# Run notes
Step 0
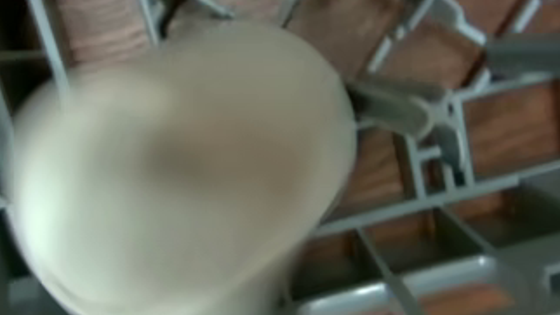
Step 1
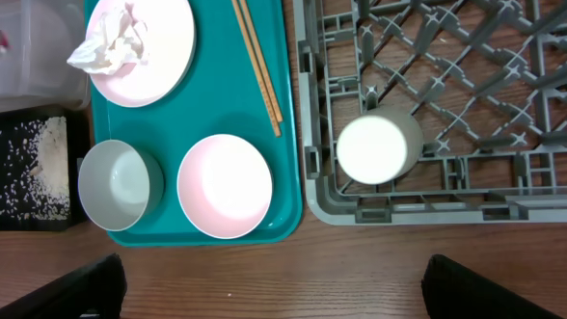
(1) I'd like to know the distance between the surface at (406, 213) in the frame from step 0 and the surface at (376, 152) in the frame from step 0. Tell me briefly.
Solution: About 27 mm apart.
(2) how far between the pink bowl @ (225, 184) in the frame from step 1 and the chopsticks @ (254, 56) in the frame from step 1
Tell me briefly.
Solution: Roughly 164 mm in a straight line.
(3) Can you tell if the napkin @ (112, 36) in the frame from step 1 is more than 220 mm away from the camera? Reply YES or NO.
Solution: YES
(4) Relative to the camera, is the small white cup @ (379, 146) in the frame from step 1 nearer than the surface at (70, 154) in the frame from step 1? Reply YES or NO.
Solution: YES
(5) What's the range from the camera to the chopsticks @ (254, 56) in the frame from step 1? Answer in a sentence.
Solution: It's 390 mm away.
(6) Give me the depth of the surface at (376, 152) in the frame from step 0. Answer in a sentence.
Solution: It's about 227 mm away.
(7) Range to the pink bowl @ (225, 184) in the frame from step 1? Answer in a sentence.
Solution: The camera is 395 mm from the pink bowl @ (225, 184) in the frame from step 1.
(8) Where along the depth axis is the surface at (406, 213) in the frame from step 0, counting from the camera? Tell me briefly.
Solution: Maybe 218 mm.
